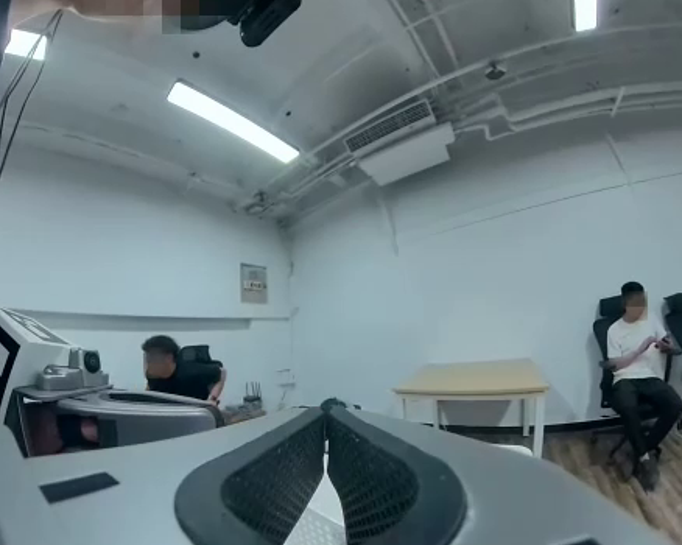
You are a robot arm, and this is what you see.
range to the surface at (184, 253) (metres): 2.51
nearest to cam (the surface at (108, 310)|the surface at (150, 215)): surface at (108, 310)
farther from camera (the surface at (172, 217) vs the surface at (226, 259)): surface at (226, 259)
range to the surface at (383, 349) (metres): 2.66
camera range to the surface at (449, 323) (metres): 2.29
